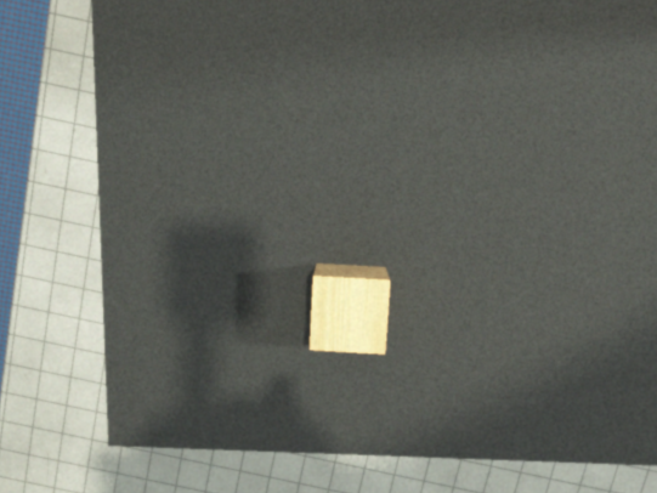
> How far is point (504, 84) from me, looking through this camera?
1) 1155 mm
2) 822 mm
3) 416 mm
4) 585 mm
3) 416 mm
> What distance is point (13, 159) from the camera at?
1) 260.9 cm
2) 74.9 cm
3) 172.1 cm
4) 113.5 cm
4) 113.5 cm
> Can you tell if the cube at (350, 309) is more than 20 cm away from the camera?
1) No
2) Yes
2) Yes
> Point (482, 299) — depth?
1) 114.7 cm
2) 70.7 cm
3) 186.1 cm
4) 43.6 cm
4) 43.6 cm
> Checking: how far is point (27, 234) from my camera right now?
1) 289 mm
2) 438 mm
2) 438 mm
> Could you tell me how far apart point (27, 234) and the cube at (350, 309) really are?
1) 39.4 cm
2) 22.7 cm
2) 22.7 cm
